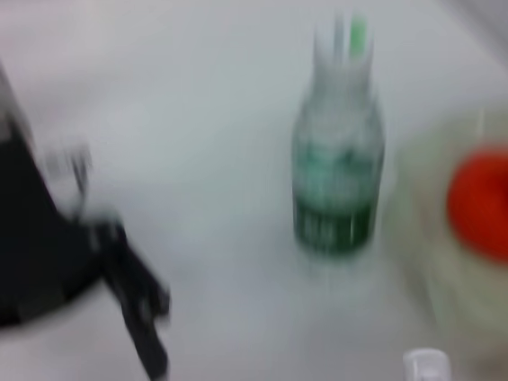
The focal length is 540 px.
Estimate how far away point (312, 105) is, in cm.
30.9
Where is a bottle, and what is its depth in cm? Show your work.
Location: (337, 174)
Opposite edges: (292, 138), (383, 138)
Apparent size = 383 - 292 = 91 px
Physical size ≈ 5.6 cm
Depth = focal length · physical size / apparent size = 540 · 5.6 / 91 = 33.2 cm
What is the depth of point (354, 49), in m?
0.287
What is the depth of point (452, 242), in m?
0.393
